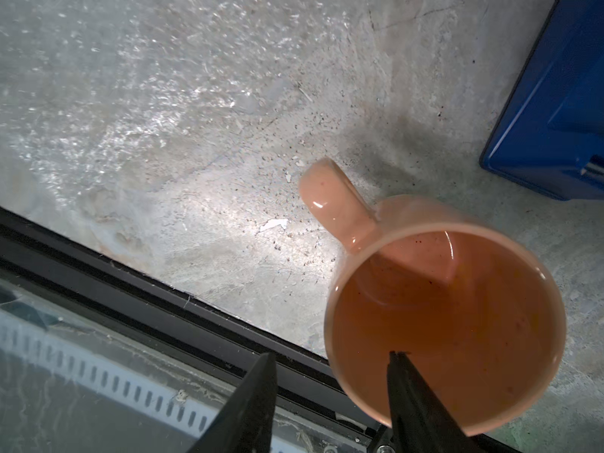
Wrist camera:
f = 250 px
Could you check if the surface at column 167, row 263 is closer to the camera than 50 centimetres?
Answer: yes
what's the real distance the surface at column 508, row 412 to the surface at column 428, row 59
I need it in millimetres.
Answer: 183 millimetres
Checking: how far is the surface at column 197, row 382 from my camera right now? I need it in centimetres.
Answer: 23.7 centimetres
